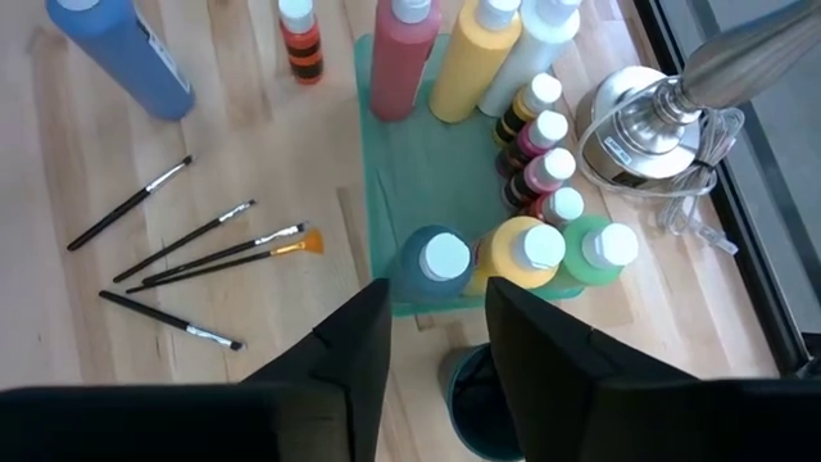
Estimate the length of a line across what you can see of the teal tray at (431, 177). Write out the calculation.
True size: about 14.0 cm
Opposite edges: (363, 156), (495, 147)
Apparent size = sqrt((495 - 363)^2 + (156 - 147)^2) = 132 px
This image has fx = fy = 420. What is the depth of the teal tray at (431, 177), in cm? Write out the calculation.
Distance from the camera = focal length * true size / apparent size = 420 * 14.0 / 132 = 44.5 cm
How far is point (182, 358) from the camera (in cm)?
36.6
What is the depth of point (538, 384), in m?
0.075
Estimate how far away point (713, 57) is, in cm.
32.8
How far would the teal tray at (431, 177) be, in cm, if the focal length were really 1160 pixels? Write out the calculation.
Distance from the camera = focal length * true size / apparent size = 1160 * 14.0 / 132 = 123.0 cm
